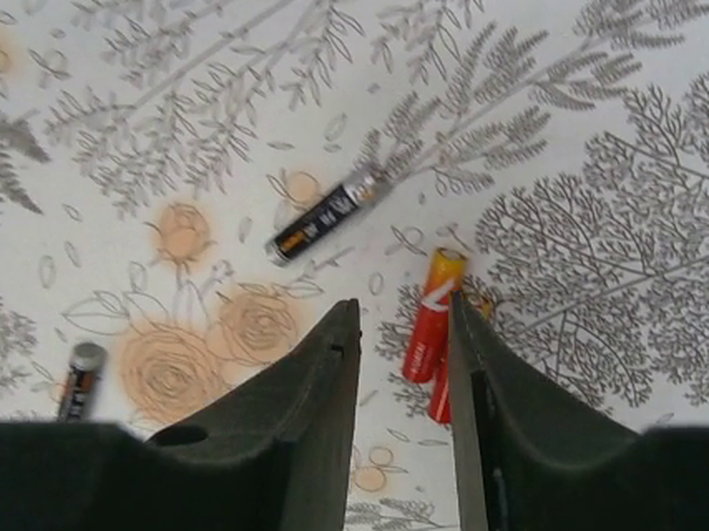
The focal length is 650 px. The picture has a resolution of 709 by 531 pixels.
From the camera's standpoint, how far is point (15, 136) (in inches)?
8.55

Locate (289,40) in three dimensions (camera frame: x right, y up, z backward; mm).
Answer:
(-18, 64, -184)

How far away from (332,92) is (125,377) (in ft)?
0.427

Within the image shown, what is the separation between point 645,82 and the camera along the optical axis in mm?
164

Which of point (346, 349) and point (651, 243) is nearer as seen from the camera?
point (346, 349)

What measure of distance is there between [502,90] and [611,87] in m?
0.029

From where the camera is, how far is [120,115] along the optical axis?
8.08 inches

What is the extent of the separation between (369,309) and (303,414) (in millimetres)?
124

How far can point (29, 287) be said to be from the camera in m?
0.238

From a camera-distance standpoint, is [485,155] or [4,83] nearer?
[485,155]

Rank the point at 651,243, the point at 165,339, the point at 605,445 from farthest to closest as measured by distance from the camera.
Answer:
the point at 165,339 → the point at 651,243 → the point at 605,445

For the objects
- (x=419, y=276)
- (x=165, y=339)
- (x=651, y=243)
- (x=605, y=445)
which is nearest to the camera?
(x=605, y=445)

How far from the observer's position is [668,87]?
0.163 meters

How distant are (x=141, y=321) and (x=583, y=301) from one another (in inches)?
5.79

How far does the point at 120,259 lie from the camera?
22.5 cm

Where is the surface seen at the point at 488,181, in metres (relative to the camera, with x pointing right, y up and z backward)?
(0.039, 0.024, -0.184)

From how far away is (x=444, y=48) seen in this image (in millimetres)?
174

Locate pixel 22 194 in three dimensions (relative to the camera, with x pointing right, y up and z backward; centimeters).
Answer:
(-11.0, 2.4, -22.5)

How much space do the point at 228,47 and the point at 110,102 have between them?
0.143ft

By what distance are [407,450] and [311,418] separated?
0.150m

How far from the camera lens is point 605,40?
0.534 feet

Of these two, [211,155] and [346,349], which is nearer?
[346,349]

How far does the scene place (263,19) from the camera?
0.601 feet
